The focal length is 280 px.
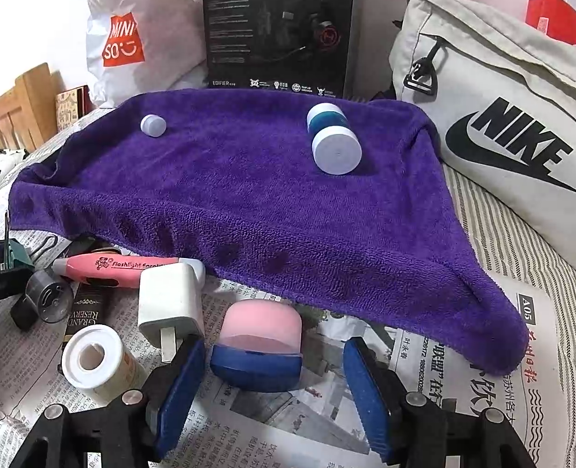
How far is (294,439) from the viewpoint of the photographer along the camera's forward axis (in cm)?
8.9

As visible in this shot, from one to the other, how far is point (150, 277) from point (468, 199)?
0.252m

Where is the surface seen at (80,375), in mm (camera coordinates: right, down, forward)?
(-76, 49, 73)

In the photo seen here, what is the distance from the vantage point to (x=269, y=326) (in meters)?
0.110

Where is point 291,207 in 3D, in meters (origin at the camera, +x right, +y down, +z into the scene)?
(0.002, -0.017, 0.183)

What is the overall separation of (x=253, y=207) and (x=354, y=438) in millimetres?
142

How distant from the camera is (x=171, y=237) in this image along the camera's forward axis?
13.4 centimetres

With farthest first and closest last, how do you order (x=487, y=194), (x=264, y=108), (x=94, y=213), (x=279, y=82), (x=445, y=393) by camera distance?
(x=279, y=82)
(x=264, y=108)
(x=487, y=194)
(x=94, y=213)
(x=445, y=393)

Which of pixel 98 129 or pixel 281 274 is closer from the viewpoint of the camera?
pixel 281 274

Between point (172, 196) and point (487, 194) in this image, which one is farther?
point (487, 194)

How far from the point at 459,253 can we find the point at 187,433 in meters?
0.140

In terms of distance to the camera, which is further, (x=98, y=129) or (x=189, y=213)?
(x=98, y=129)

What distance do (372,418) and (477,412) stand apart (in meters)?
0.076

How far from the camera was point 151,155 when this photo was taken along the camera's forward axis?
0.780 ft

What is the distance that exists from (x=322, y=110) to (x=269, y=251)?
16.4 centimetres

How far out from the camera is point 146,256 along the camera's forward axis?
0.442ft

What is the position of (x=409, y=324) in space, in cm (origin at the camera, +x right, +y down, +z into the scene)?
(5.8, 4.1, 12.1)

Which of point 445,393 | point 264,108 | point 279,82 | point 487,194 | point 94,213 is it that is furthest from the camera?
point 279,82

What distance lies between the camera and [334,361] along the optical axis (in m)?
0.114

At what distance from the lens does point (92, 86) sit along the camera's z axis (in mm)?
375

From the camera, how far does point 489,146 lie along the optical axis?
0.201m

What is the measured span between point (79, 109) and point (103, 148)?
0.579 metres

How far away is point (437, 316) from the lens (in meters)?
0.112
